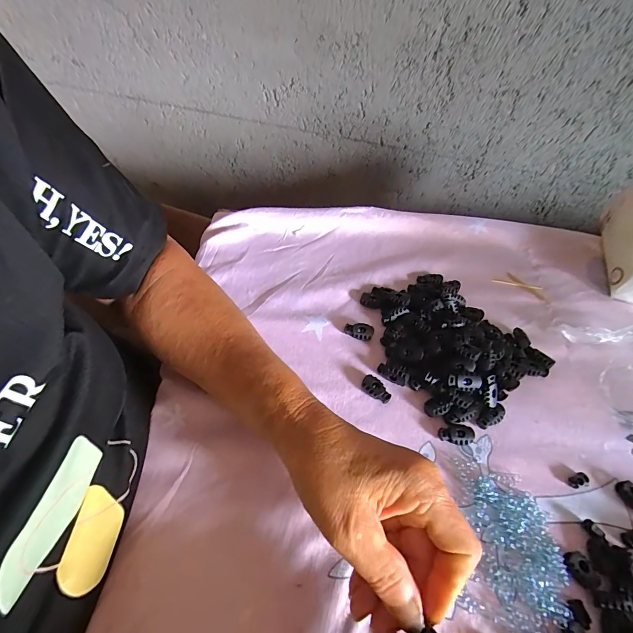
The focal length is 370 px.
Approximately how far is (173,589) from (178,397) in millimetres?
134

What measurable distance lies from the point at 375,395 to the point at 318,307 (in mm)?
111

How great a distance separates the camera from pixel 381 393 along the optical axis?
326mm

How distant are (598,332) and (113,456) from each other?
44.2 cm

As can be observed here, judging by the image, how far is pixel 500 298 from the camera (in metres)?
0.415

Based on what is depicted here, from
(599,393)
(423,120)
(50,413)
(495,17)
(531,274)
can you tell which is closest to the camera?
(50,413)

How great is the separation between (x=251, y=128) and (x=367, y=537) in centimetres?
71.5

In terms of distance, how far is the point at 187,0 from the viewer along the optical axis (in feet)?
1.853

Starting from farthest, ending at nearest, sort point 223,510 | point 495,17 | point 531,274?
point 495,17 > point 531,274 > point 223,510

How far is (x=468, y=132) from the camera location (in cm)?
65.8

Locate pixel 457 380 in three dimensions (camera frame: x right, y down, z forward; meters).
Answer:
(0.122, 0.056, 0.318)

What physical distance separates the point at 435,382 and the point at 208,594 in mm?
232

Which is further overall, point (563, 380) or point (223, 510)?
point (563, 380)

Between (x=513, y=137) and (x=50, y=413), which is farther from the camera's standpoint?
(x=513, y=137)

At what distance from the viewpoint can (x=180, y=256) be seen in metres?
0.322

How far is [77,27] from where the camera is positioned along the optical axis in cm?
61.7

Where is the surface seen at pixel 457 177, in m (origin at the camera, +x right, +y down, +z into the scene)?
(0.278, -0.274, 0.723)

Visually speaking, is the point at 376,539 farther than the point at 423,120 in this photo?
No

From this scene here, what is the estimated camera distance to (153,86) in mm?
673

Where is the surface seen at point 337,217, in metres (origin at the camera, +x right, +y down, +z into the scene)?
(0.026, -0.122, 0.452)

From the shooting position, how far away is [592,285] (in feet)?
1.470

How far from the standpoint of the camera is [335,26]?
55.3 centimetres

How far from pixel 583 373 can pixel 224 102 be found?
69.7cm
